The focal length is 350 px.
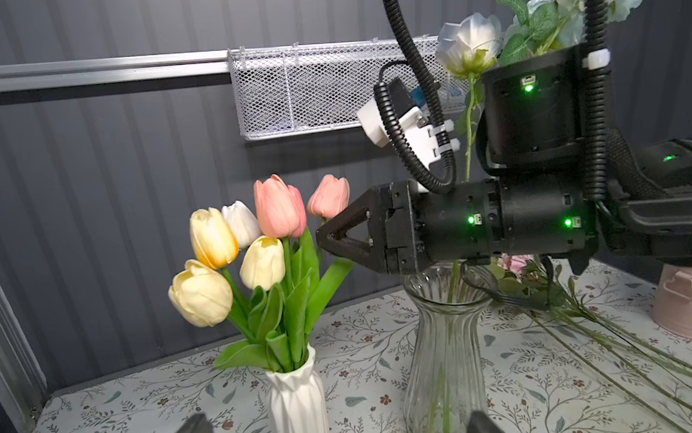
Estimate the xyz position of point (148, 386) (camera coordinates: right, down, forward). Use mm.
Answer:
(-327, 265, 559)

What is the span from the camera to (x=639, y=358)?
1.768 ft

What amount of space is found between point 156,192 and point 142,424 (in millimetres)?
328

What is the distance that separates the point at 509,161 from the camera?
22.9 centimetres

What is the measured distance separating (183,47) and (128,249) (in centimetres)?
31.1

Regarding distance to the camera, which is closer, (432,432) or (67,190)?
(432,432)

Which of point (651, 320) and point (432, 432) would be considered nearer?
point (432, 432)

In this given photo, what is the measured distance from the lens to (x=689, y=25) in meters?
0.65

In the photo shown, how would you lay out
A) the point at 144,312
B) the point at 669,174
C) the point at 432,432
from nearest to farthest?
the point at 669,174 → the point at 432,432 → the point at 144,312

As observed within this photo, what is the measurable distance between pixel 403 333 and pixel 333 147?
0.35 m

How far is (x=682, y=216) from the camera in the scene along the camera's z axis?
188 millimetres

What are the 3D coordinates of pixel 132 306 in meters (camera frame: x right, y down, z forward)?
(-0.373, 0.147, 0.592)

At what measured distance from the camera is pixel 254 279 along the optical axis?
27.2cm

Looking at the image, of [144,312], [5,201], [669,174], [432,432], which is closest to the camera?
[669,174]

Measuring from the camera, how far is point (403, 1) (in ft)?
2.07

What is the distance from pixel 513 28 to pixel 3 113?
0.66 meters

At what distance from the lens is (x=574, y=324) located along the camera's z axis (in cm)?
59.8

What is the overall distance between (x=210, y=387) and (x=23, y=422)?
0.999 ft

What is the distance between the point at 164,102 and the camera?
1.741 ft

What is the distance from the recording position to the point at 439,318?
353 mm

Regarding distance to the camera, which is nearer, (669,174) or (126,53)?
(669,174)

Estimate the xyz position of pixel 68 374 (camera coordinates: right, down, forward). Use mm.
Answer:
(-485, 258, 583)

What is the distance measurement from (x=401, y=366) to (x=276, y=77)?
45.8 centimetres
